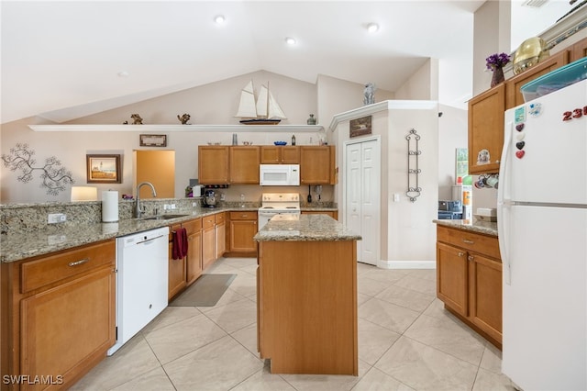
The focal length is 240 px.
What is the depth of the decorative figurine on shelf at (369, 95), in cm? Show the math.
Opposite edges: (369, 83), (369, 104)
Physical size ~ 37.6 cm
Size in pixels = 104 - 83 = 21 px
Distance from the camera = focal length * physical size / size in pixels = 240 * 37.6 / 21 = 429.7 cm
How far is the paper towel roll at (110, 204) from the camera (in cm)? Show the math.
Opposite edges: (110, 190), (110, 222)
Physical size ~ 31.1 cm
Size in pixels = 222 - 190 = 32 px
Distance from the camera = focal length * physical size / size in pixels = 240 * 31.1 / 32 = 233.2 cm
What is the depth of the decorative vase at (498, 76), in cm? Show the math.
Opposite edges: (497, 67), (497, 85)
Physical size ~ 16.5 cm
Size in pixels = 85 - 67 = 18 px
Distance from the camera = focal length * physical size / size in pixels = 240 * 16.5 / 18 = 220.0 cm
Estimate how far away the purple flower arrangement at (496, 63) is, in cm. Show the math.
Opposite edges: (485, 64), (510, 57)
Physical size ~ 23.9 cm
Size in pixels = sqrt((510 - 485)**2 + (64 - 57)**2) = 26 px
Distance from the camera = focal length * physical size / size in pixels = 240 * 23.9 / 26 = 220.6 cm
